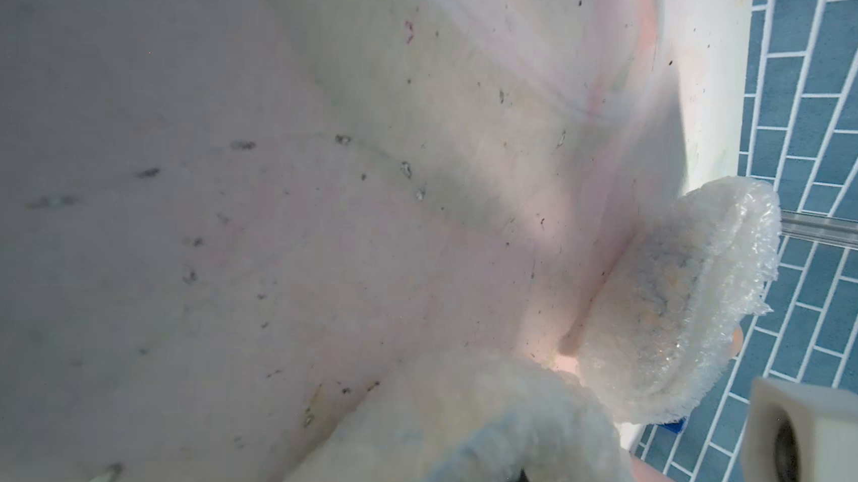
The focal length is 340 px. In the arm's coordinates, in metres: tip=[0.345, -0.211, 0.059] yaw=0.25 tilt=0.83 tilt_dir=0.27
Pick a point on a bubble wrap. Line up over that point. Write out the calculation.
Bubble wrap: pixel (684, 284)
Going straight down, the gripper lands at: (386, 378)
Offset right in the image ≈ 0.169 m
Offset up in the image ≈ -0.012 m (as if seen from straight overhead; perspective puts the point's pixel above the landing spot)
Image right, in the arm's axes = (cos(yaw), sin(yaw)) = (cos(0.25), sin(0.25)) = (0.969, 0.247)
Image up, in the arm's axes = (-sin(yaw), cos(yaw)) = (-0.247, 0.969)
Move = offset right · image right + offset up · image up = 0.169 · (0.969, 0.247) + (-0.012) · (-0.247, 0.969) = (0.167, 0.030) m
Target = tip + move = (0.345, -0.211) + (0.167, 0.030) = (0.512, -0.181) m
Length of the move = √(0.167² + 0.030²) = 0.170 m
Lined up to begin with (within 0.02 m)? 0.170 ≥ 0.02, so no
